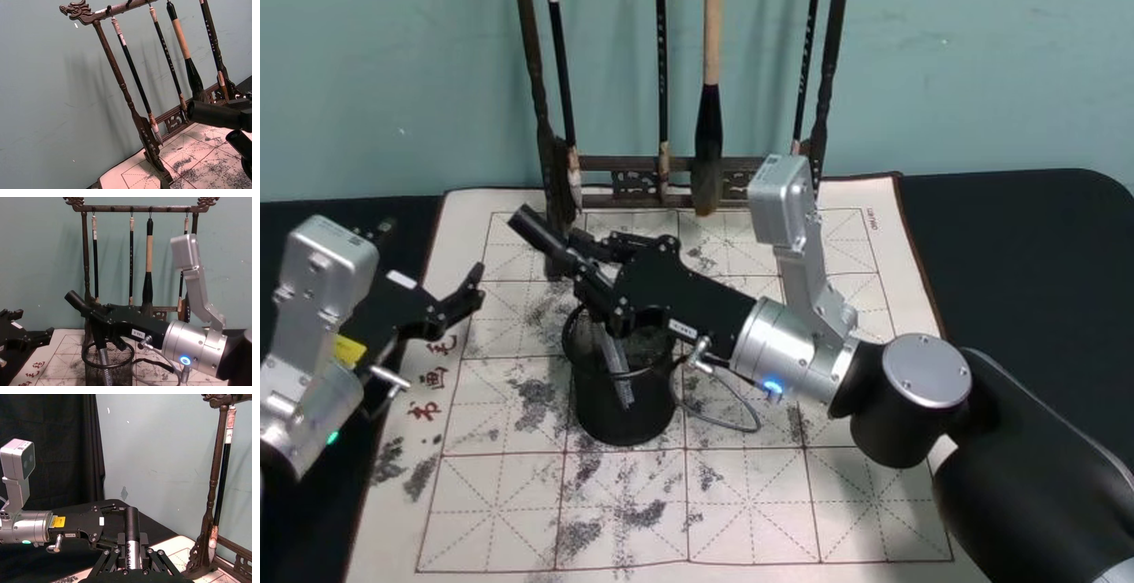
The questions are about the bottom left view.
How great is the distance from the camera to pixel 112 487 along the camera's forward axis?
86.8 centimetres

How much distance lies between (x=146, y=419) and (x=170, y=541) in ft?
1.359

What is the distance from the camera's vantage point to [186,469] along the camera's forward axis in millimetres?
437

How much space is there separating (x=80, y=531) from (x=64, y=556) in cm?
17.0

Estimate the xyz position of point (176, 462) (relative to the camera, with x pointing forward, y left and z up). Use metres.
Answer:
(0.464, -0.155, 0.079)

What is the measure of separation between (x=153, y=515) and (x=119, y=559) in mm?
467

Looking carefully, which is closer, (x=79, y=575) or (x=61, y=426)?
(x=79, y=575)

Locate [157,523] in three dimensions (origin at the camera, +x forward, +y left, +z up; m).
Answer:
(0.548, -0.114, -0.126)

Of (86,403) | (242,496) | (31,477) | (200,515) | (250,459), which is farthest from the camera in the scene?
(86,403)

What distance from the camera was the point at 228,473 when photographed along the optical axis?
34.0cm

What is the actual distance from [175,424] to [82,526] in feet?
1.247

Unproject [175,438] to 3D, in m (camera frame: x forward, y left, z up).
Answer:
(0.455, -0.150, 0.148)

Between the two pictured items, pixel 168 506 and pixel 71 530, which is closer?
pixel 71 530

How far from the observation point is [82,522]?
28.1 centimetres

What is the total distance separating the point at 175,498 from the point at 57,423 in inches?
27.25

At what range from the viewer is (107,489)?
933 mm

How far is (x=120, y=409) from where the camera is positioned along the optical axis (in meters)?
0.680

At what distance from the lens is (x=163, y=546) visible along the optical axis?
0.421 metres

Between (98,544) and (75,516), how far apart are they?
7.0 cm

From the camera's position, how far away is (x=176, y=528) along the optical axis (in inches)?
19.50

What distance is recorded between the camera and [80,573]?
334 millimetres

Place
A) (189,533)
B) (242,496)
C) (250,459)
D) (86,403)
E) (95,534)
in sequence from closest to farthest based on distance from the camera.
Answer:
(95,534) < (250,459) < (242,496) < (189,533) < (86,403)
